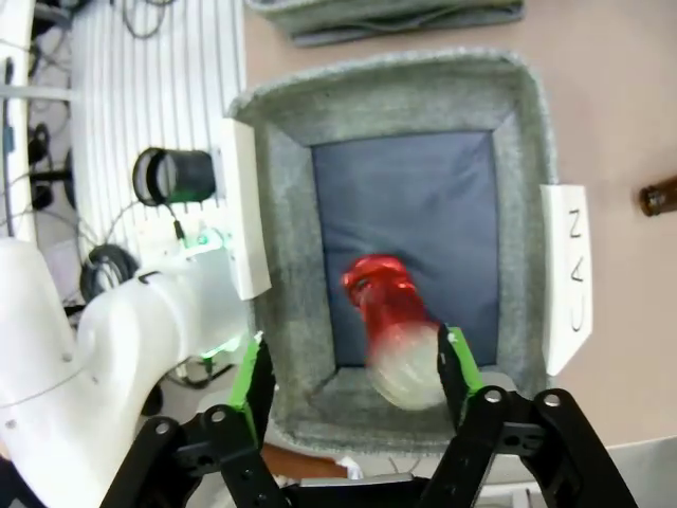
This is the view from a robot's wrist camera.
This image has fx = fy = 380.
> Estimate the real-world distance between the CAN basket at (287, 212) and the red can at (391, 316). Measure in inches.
Somewhere around 5.9 inches.
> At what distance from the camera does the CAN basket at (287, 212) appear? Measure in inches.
Looks like 13.2 inches.
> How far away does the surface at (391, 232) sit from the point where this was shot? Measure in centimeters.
Its depth is about 33.6 centimeters.
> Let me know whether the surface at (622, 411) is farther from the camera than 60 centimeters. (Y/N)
N
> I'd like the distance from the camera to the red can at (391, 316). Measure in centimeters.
Roughly 23.2 centimeters from the viewpoint.
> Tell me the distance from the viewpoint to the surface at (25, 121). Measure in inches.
Approximately 20.4 inches.
